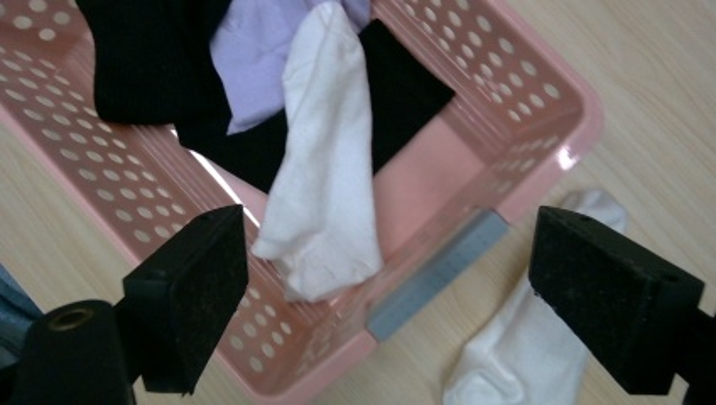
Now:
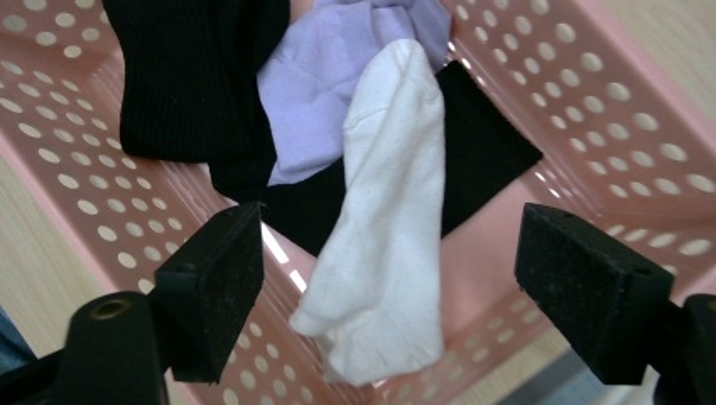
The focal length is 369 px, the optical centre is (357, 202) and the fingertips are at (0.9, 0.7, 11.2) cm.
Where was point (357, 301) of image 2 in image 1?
[304, 225]
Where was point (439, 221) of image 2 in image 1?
[370, 154]
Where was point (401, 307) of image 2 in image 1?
[342, 229]
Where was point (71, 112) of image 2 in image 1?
[50, 84]
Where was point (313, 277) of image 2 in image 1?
[266, 208]
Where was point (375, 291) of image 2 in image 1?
[319, 216]
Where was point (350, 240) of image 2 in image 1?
[293, 172]
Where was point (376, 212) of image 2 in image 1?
[314, 147]
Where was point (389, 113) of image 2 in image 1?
[317, 63]
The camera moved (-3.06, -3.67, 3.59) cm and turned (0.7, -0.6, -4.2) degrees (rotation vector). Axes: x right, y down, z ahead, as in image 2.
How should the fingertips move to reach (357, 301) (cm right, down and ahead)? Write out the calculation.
In image 1: (304, 225)
Lens distortion: small
With the camera's turn undone = (304, 225) rotated by (-0.7, 0.6, 4.2) degrees = (306, 226)
Disparity in y = 226 - 301 = -75 px
Pixels from centre = 226 - 202 = 24 px
Depth = (focal length * move down - pixels from centre * move ahead) / disparity = (369 * (-3.67) - 24 * 3.59) / (-75) = (-1354.23 - 86.16) / (-75) = -1440.39 / (-75) = 19.2 cm
Right of the camera = (x - centre x) * depth / focal length = (357 - 357) * 19.2 / 369 = 0.0 cm
Down from the camera = (y - centre y) * depth / focal length = (301 - 202) * 19.2 / 369 = 5.2 cm
From the fingertips = (right, down, depth) - fingertips = (0.0, 5.2, 19.2) - (0.9, 0.7, 11.2) = (-0.9, 4.5, 8.0) cm
Would the fingertips close on that exact spot? no
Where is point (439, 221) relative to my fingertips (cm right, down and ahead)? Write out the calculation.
In image 1: (370, 154)
Lens distortion: small
With the camera's turn undone = (370, 154) rotated by (-0.7, 0.6, 4.2) degrees = (377, 160)
Disparity in x = 377 - 439 = -62 px
Pixels from centre = 377 - 357 = 20 px
Depth = (focal length * move right - pixels from centre * move ahead) / disparity = (369 * (-3.06) - 20 * 3.59) / (-62) = (-1129.14 - 71.8) / (-62) = -1200.94 / (-62) = 19.4 cm
Right of the camera = (x - centre x) * depth / focal length = (439 - 357) * 19.4 / 369 = 4.3 cm
Down from the camera = (y - centre y) * depth / focal length = (221 - 202) * 19.4 / 369 = 1.0 cm
From the fingertips = (right, down, depth) - fingertips = (4.3, 1.0, 19.4) - (0.9, 0.7, 11.2) = (3.4, 0.3, 8.2) cm
Would the fingertips close on that exact spot? no
